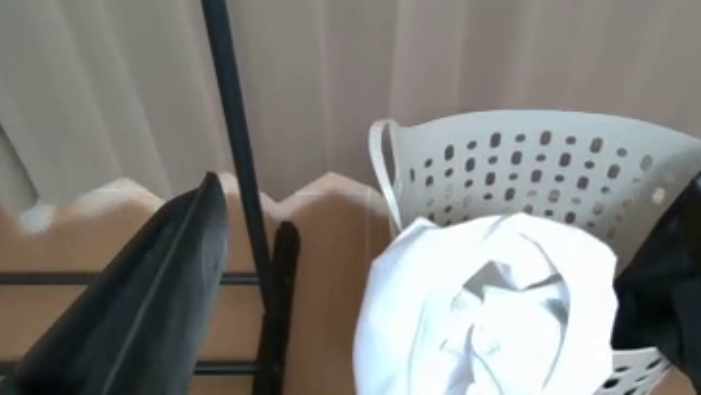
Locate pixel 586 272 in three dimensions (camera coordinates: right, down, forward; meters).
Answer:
(0.219, 0.069, 0.557)

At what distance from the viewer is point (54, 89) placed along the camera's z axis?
3.368 feet

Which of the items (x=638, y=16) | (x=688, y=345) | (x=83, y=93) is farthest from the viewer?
(x=83, y=93)

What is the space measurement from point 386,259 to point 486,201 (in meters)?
0.360

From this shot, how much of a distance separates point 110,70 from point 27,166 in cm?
25.5

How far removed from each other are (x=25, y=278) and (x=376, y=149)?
709mm

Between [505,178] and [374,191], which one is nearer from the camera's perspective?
[505,178]

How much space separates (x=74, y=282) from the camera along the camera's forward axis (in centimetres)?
104.9

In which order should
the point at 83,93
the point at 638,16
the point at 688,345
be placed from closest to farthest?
the point at 688,345 → the point at 638,16 → the point at 83,93

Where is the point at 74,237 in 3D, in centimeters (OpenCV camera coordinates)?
(-47.2, 7.2, 113.4)

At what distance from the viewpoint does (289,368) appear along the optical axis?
932mm

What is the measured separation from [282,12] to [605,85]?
1.665 feet

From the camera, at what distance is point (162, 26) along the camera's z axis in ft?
3.160

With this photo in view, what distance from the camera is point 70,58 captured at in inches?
39.42

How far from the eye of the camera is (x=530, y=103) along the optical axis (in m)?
0.996

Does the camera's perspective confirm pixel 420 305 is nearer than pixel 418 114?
Yes

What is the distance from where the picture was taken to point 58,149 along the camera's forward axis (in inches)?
43.15

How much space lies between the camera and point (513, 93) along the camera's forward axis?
984mm

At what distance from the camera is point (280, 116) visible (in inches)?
40.90

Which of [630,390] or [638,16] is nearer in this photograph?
[630,390]

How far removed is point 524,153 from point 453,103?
0.635ft

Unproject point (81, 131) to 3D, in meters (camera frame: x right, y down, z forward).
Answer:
(-0.439, -0.107, 1.093)

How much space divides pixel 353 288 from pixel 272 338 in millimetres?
166
